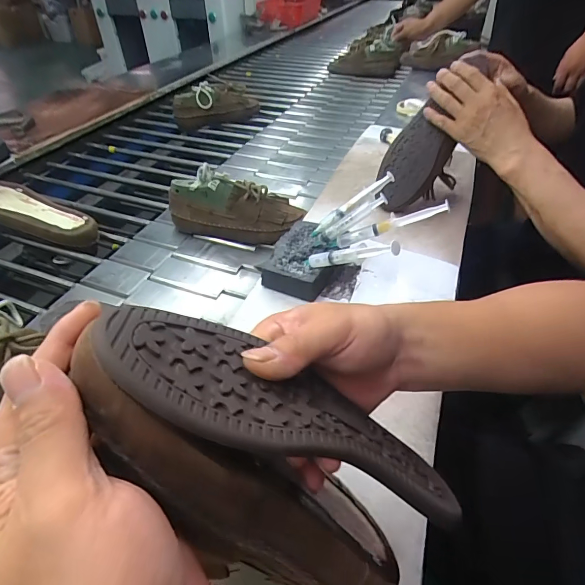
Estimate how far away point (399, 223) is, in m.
0.485
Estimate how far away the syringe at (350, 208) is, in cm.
55.6
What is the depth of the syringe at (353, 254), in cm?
45.7
